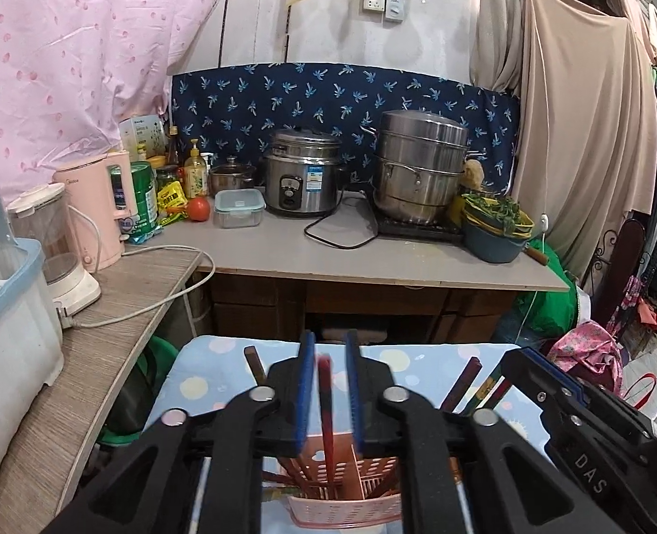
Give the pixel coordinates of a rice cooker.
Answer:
(300, 181)

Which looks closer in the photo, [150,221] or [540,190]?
[150,221]

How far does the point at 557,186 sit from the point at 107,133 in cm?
171.4

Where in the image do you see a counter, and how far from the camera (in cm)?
(281, 252), 71.5 cm

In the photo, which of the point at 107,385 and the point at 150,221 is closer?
the point at 107,385

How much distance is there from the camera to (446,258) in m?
0.772

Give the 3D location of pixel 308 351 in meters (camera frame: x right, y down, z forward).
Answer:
(-0.007, 0.031, 0.105)

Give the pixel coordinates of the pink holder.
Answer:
[342, 495]

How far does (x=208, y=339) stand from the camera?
493 mm

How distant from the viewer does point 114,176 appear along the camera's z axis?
1.746 feet

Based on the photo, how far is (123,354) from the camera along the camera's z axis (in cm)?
34.2

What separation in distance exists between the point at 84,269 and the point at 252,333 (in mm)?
548

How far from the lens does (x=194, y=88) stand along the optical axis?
91.8 cm

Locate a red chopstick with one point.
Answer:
[326, 409]

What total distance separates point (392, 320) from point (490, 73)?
45.48 inches

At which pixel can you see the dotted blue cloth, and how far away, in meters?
(215, 380), 0.412 meters

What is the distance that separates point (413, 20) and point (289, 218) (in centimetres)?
101.1

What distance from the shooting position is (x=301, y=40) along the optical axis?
92.2 cm

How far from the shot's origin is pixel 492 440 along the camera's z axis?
5.5 centimetres

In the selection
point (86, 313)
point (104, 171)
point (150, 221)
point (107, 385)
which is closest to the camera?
point (107, 385)

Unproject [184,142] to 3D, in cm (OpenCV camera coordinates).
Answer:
(-53.7, -45.9, 91.8)

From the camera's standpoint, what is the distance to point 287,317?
2.858 feet
